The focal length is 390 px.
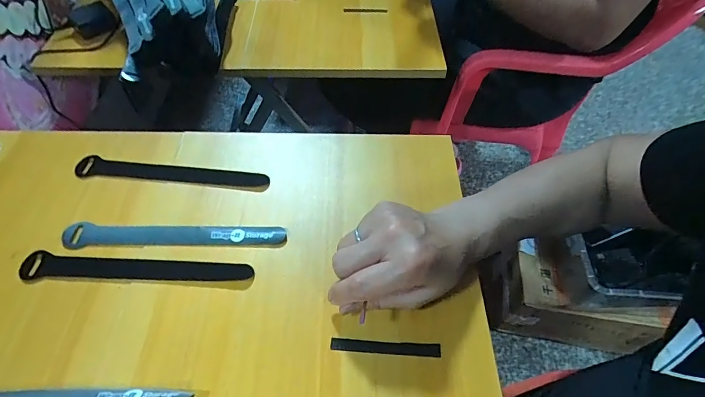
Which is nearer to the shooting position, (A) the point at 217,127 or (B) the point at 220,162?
(B) the point at 220,162

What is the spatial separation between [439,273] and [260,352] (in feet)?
0.484

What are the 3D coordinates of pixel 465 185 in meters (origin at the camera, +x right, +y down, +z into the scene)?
(0.325, -0.039, 1.118)

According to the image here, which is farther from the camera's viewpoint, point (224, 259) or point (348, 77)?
point (348, 77)

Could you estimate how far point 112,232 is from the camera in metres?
0.353

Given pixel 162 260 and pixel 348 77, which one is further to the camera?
pixel 348 77

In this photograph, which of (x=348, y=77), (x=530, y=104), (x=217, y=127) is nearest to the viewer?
(x=348, y=77)

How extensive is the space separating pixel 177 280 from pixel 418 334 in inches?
8.00

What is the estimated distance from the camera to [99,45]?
572 millimetres

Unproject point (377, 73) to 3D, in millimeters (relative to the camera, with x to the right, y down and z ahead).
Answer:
(37, -183, 567)

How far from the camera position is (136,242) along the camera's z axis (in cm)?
34.8

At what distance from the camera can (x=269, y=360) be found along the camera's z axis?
0.292m

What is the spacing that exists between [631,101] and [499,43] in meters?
1.140

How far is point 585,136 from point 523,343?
801 mm

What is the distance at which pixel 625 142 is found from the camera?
0.380 metres

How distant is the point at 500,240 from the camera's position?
0.337 meters

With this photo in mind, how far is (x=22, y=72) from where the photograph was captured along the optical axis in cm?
56.7

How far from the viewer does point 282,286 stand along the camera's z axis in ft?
1.073

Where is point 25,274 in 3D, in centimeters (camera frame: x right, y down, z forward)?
(-28.0, 6.5, 33.1)

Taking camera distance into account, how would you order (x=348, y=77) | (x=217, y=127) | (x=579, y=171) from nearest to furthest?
(x=579, y=171), (x=348, y=77), (x=217, y=127)

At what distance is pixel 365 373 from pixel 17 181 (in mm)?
371

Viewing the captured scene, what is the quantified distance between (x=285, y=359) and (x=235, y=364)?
0.037 m

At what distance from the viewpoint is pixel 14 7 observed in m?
0.550
